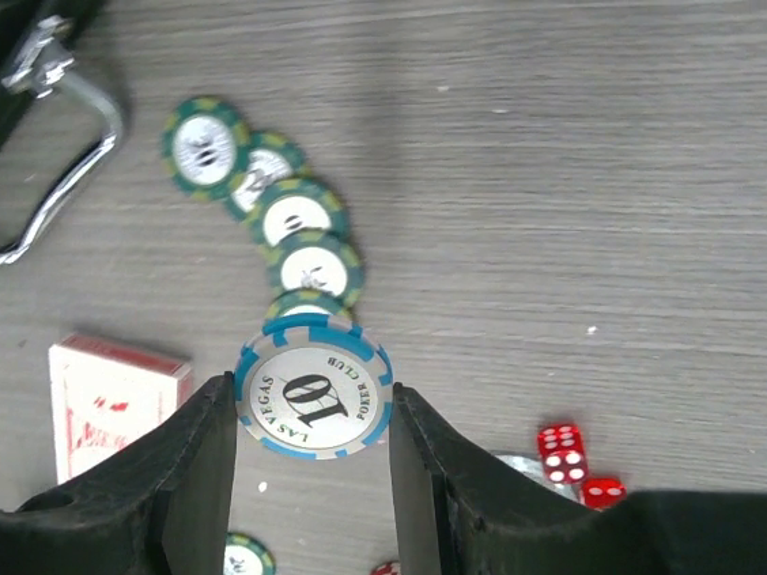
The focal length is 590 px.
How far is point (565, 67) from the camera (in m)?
0.198
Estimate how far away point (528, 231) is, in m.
0.222
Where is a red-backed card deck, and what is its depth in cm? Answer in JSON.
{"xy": [120, 386], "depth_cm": 27.6}
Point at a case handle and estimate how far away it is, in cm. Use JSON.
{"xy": [44, 75], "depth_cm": 21.2}
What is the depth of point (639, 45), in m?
0.191
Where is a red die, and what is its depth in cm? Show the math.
Pixel: (560, 438)
Edges: (556, 426), (569, 483)
Size in the image = sqrt((569 - 556)^2 + (483 - 426)^2) = 58 px
Physical size ≈ 2.4 cm
Depth = focal length * physical size / size in the image = 590 * 2.4 / 58 = 24.4 cm
